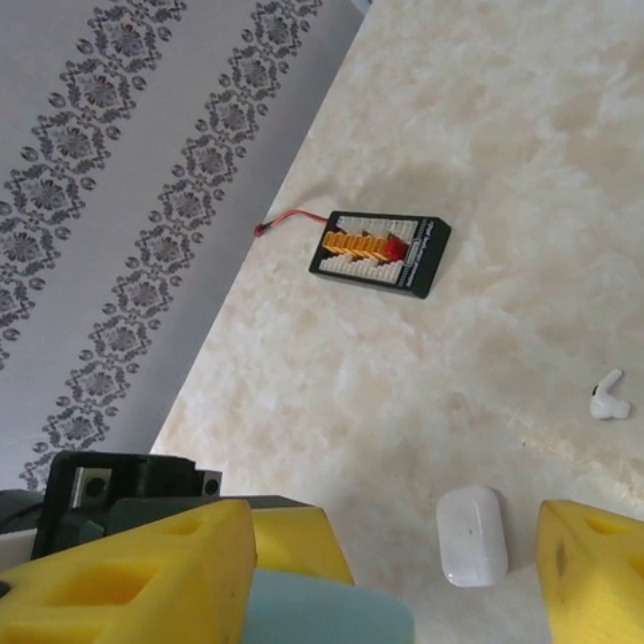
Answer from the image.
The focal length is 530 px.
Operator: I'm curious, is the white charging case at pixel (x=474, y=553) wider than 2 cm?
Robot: yes
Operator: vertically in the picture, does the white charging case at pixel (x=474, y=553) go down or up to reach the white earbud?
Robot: up
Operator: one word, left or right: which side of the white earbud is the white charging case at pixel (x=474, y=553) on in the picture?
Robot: left
